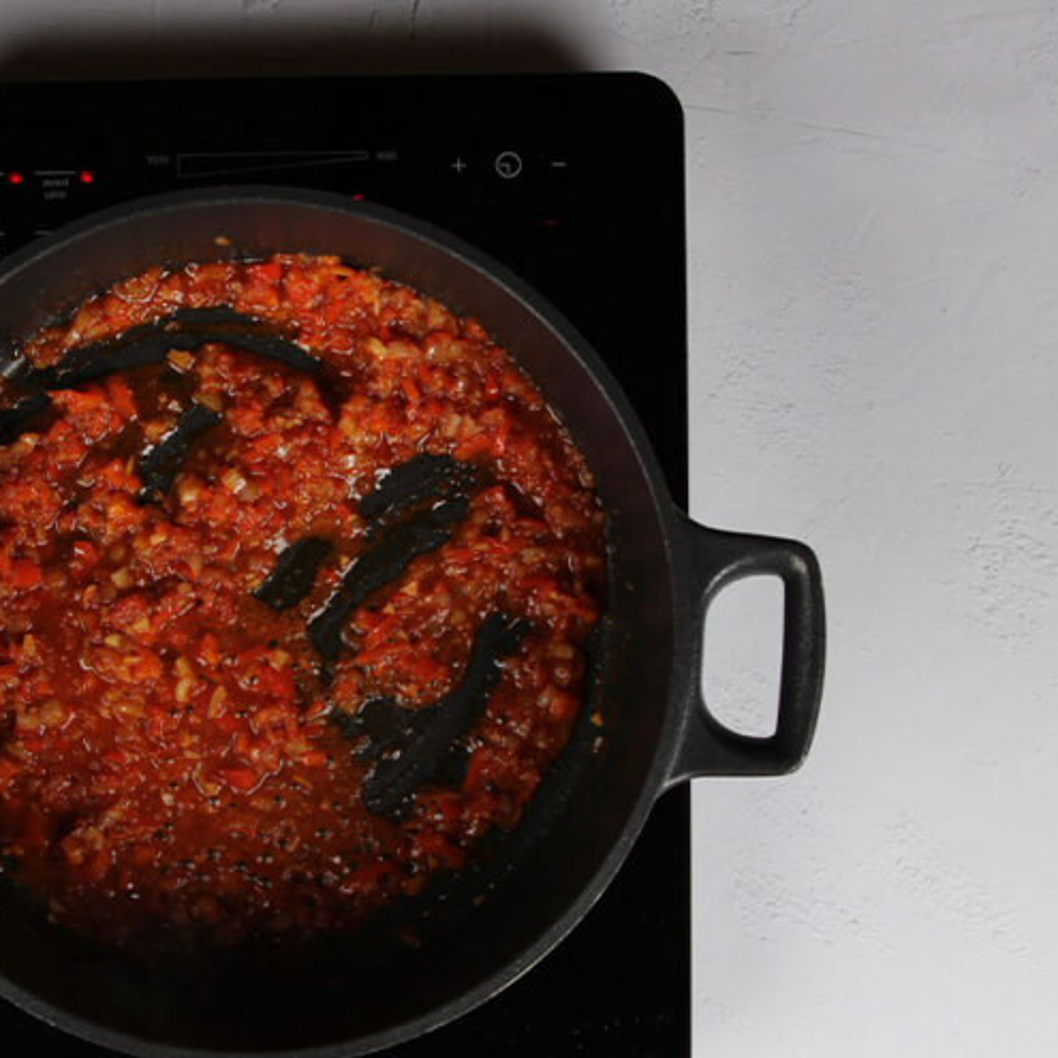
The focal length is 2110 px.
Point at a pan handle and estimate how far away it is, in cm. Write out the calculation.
Pixel: (794, 665)
Opposite edges: (742, 776), (757, 537)
Apparent size = √((757 − 742)² + (776 − 537)²) = 239 px
Real size ≈ 7.3 cm
Depth = focal length × real size ÷ apparent size = 2110 × 7.3 ÷ 239 = 64.4 cm
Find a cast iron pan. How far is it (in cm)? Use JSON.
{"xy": [437, 924], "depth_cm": 73.6}
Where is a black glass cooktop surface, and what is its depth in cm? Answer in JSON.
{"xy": [473, 187], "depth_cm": 71.1}
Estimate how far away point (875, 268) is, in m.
0.75
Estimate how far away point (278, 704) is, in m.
0.73
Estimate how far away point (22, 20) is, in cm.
75.0
